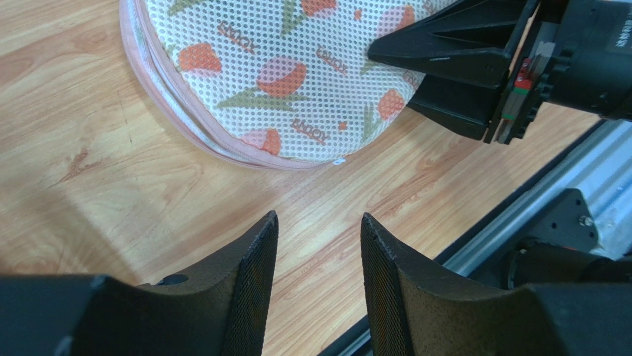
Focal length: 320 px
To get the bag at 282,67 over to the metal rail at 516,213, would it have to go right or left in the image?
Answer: Right
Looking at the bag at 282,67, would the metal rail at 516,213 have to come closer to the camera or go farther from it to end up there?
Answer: Closer
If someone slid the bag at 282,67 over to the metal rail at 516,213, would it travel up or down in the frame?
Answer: Down
